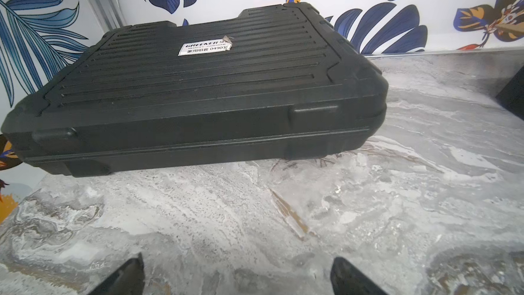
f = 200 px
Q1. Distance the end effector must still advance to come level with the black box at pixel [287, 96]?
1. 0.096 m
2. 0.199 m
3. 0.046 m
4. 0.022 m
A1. 1

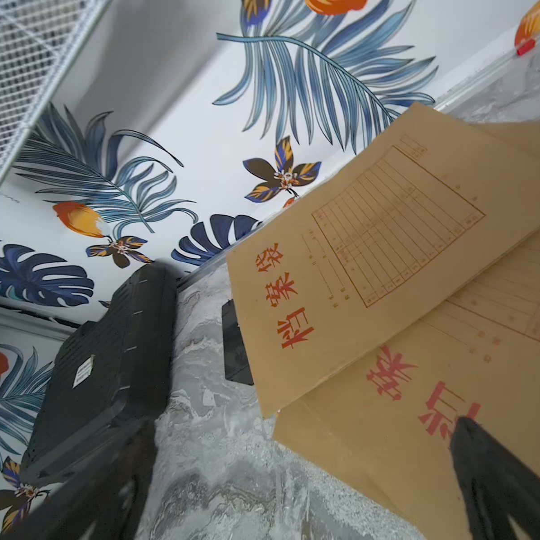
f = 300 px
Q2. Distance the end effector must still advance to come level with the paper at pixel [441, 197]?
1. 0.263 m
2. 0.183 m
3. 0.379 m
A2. 1

